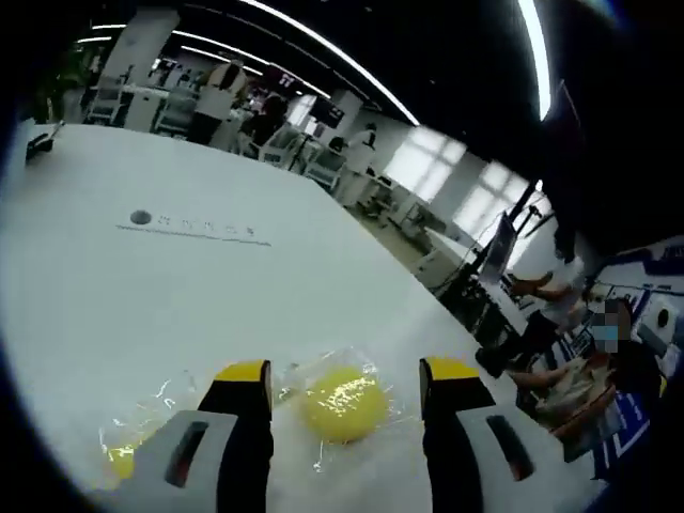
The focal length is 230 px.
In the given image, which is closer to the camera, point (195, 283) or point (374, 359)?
point (195, 283)

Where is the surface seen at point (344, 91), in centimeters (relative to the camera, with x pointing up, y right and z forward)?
(460.8, -4.6, 509.7)

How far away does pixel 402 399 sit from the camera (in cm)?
25.4

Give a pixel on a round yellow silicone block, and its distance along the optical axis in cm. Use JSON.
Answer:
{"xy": [342, 403], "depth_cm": 17.5}

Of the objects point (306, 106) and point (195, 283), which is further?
point (306, 106)

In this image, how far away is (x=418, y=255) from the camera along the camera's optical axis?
4.11 m

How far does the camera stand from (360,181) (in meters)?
3.74

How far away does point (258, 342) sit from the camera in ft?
0.74

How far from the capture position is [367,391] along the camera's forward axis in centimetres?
19.9

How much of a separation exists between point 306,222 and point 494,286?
27.92 inches

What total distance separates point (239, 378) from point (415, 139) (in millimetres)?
6053

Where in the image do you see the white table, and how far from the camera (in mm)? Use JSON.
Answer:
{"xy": [192, 289], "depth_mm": 227}

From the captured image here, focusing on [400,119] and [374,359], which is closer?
[374,359]

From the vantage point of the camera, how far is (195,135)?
1.79 m

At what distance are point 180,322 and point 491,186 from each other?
5.09 m

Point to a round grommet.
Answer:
[141,218]

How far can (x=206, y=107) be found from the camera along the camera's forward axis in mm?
1624

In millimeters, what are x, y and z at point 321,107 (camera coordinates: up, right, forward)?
(2237, -377, 2852)

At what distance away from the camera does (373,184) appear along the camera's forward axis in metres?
4.62

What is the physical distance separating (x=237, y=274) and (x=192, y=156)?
0.52 metres
